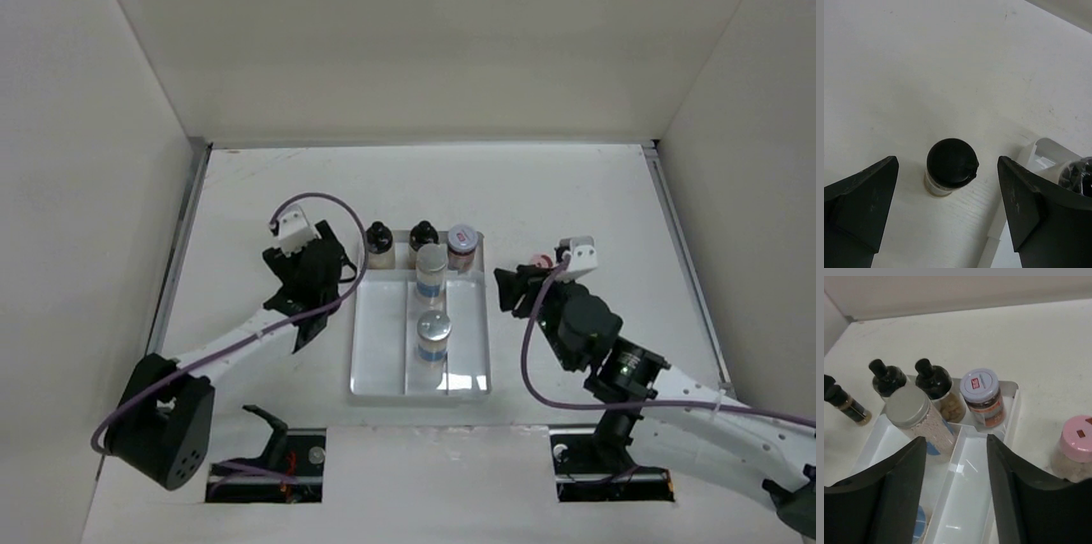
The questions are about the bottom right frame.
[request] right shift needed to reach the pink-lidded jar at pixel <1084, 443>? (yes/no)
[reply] Yes
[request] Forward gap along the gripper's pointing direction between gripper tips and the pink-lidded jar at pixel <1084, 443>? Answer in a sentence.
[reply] Along the gripper's pointing direction, the pink-lidded jar at pixel <1084, 443> lies ahead of the fingertips by 1.8 inches.
